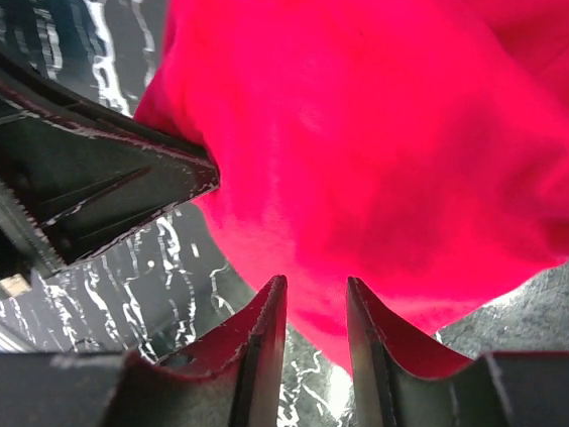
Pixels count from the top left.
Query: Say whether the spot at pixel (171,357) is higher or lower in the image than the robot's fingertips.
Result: lower
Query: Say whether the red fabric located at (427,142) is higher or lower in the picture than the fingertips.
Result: higher
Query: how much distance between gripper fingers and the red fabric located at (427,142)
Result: 0.067 m
